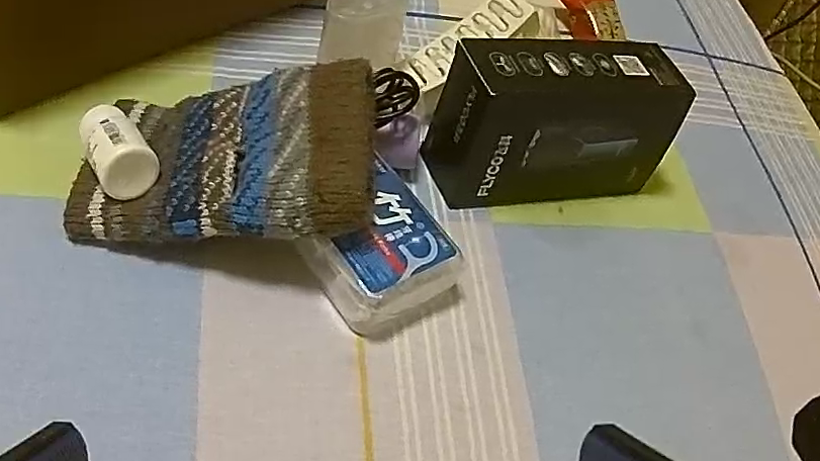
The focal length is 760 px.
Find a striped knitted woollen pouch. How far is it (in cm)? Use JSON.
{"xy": [234, 161], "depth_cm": 31.9}
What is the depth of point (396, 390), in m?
0.320
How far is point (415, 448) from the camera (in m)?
0.305
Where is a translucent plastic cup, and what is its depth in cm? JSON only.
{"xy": [362, 14], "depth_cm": 36.1}
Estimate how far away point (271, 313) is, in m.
0.333
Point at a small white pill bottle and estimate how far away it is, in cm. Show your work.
Position in the image: (119, 151)
Endpoints: (89, 166), (144, 138)
Span in the image = sqrt((144 - 89)^2 + (166 - 138)^2) = 62 px
True span ≈ 2.7 cm
Depth = focal length * true span / span in the image = 760 * 2.7 / 62 = 33.1 cm
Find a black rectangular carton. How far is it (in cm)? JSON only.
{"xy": [557, 120], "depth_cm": 35.0}
